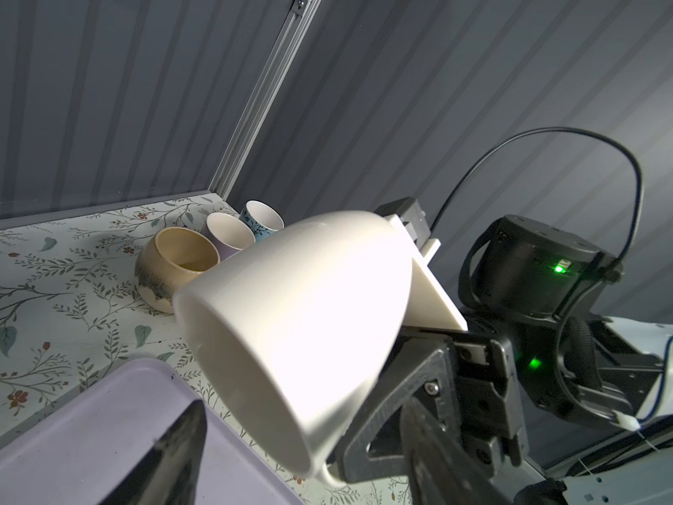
<question>left or right to line up w/ the mug seen at <166, 265>?</question>
<answer>Left</answer>
<question>How far should I advance the hand so its fingertips are level with the mug seen at <166, 265>?</question>
<answer>24 cm</answer>
